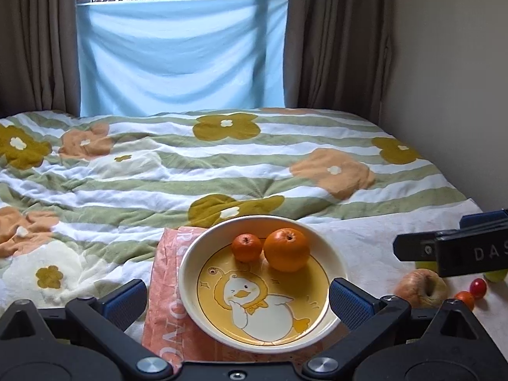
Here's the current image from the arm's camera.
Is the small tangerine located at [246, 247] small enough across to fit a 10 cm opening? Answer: yes
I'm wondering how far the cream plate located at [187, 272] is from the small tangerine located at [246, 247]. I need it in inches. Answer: 3.1
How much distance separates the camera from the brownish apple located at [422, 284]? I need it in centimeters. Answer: 27.4
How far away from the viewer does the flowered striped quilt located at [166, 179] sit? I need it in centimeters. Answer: 86.9
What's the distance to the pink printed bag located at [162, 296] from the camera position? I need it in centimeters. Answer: 32.1
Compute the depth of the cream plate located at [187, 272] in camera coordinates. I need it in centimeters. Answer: 33.0
